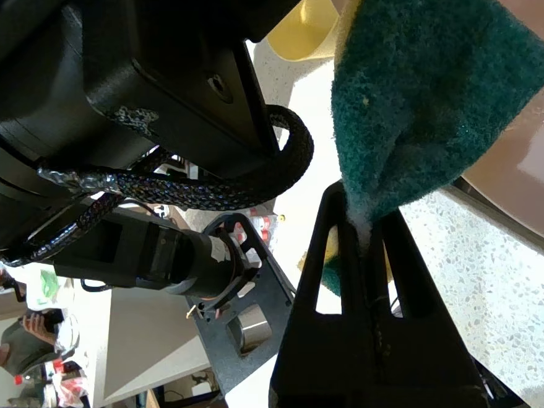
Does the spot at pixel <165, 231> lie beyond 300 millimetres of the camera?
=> Yes
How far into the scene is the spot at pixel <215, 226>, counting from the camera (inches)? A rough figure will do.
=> 24 inches
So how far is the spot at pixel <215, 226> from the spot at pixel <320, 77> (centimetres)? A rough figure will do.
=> 28 centimetres
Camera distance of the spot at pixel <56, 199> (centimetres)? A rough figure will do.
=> 16 centimetres
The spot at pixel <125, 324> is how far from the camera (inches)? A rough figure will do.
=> 71 inches
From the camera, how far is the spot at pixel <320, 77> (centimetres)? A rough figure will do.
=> 42 centimetres
